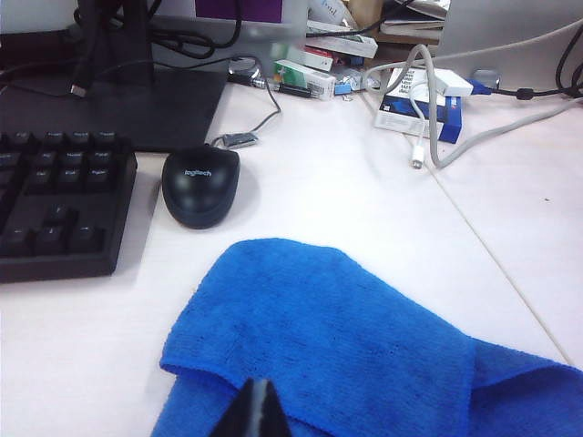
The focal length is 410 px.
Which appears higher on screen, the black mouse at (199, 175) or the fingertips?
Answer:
The black mouse at (199, 175).
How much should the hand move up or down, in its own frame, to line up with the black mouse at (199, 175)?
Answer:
Down: 47 millimetres.
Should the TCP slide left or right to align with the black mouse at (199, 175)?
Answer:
Left.
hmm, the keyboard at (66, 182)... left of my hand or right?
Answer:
Left.
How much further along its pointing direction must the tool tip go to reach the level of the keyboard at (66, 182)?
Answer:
Approx. 205 millimetres.
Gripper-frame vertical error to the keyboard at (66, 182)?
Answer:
Down: 41 millimetres.
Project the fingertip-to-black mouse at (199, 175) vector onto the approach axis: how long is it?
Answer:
Approx. 235 millimetres.
